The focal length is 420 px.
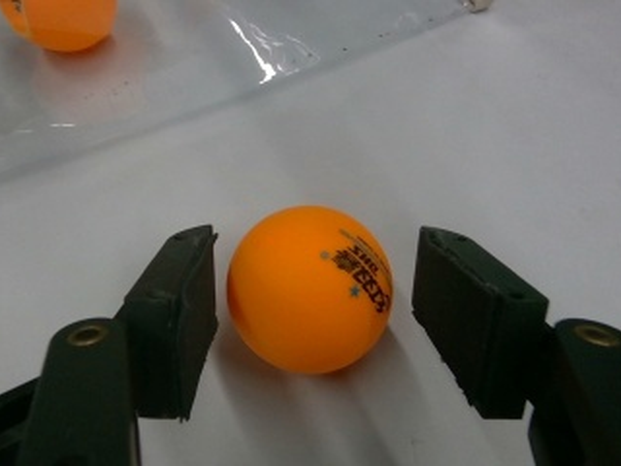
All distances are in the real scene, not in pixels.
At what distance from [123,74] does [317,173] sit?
0.083 meters

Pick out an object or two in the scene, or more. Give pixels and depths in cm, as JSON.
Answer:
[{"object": "orange ping-pong ball", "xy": [311, 290], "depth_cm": 8.4}]

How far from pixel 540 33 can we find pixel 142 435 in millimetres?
212

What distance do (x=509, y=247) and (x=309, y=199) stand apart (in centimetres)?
6.4

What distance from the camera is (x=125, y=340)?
6.0 centimetres

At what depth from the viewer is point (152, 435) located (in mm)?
99

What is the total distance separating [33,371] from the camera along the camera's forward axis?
4.03 inches

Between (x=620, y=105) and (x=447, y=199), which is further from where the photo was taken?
(x=620, y=105)

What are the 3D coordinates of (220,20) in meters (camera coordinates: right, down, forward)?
(-0.037, -0.088, 0.171)

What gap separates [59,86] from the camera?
146 mm

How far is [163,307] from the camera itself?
64 millimetres

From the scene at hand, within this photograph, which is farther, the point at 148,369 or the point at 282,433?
the point at 282,433

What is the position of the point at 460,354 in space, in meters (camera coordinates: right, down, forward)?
(0.028, 0.023, 0.082)

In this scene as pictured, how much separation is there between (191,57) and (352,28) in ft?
0.223

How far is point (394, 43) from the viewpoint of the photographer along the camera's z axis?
0.175m

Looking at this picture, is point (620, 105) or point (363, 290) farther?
point (620, 105)

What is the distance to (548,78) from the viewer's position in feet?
0.571

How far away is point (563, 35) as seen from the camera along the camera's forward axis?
0.188 meters
